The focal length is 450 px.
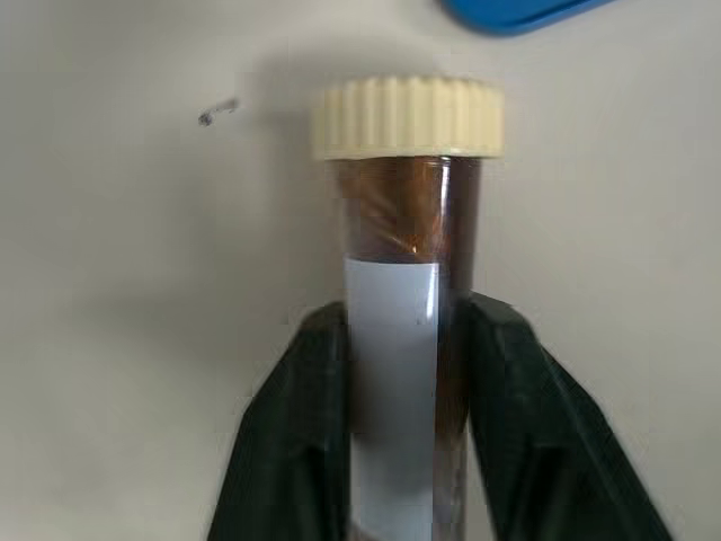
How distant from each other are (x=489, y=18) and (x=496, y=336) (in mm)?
63

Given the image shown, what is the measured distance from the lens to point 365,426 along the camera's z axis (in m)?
0.083

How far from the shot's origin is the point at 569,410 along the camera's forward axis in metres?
0.062

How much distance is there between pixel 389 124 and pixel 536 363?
1.69 inches

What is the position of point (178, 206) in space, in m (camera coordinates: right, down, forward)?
(-0.042, -0.015, 0.102)

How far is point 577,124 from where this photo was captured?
0.094 m

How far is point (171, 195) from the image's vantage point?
10.2cm

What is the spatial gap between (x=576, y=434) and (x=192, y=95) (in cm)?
9.8

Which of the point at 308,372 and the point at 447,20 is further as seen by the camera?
the point at 447,20

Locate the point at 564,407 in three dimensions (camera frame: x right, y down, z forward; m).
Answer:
(0.029, 0.019, 0.062)

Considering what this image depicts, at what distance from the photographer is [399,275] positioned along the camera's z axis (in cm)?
7.4

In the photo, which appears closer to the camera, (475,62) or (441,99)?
(441,99)

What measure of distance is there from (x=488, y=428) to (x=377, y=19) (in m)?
0.084

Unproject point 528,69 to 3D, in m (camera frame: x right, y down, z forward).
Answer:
(0.035, -0.043, 0.093)

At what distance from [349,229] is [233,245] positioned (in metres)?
0.037

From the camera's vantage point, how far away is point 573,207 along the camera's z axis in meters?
0.097

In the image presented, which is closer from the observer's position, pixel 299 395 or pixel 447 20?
pixel 299 395

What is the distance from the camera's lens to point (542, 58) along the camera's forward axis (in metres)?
0.092

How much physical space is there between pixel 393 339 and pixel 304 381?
1.7 cm

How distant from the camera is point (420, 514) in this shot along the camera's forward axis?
0.275 ft

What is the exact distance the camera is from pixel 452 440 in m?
0.083
